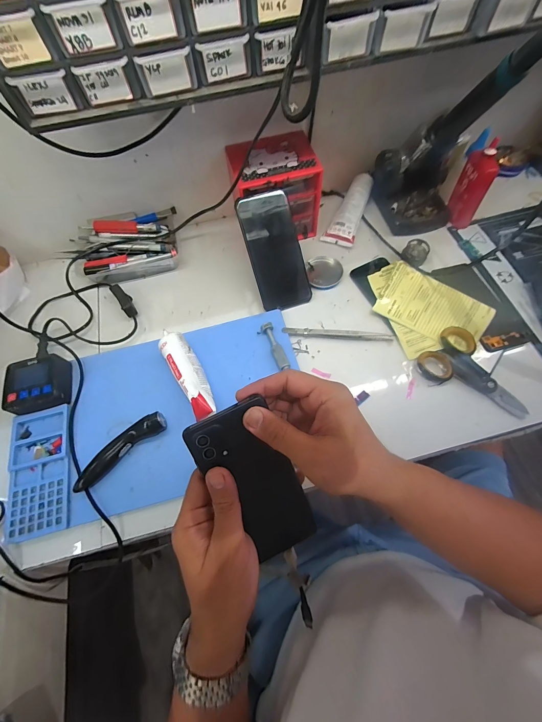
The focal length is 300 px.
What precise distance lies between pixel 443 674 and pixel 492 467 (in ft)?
1.360

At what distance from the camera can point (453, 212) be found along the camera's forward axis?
1.718 ft

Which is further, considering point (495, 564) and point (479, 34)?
point (479, 34)

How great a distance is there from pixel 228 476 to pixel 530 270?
555 millimetres

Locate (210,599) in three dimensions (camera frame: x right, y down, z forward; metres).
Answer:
(-0.046, 0.182, 0.232)

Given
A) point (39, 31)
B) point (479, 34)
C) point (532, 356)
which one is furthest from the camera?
point (532, 356)

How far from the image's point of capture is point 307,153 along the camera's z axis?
0.444 metres

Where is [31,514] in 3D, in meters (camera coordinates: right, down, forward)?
(-0.274, 0.176, 0.348)

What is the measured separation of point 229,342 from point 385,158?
15.03 inches

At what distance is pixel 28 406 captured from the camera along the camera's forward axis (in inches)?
15.20

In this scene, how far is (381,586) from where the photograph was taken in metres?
0.341

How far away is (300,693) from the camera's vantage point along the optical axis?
24.5 centimetres

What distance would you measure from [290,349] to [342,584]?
295 millimetres

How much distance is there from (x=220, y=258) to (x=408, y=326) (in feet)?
1.079

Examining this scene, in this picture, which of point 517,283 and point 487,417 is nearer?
point 487,417

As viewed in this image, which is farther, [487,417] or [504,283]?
[504,283]

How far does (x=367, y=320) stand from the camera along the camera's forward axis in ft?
1.488

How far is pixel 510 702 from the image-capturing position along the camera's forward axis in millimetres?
205

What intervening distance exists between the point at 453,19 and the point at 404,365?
0.371m

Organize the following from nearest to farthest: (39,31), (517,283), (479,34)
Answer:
1. (39,31)
2. (479,34)
3. (517,283)

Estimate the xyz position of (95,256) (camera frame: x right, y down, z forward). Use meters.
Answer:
(-0.281, -0.169, 0.488)

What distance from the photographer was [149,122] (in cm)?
40.9

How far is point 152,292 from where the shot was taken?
497 mm
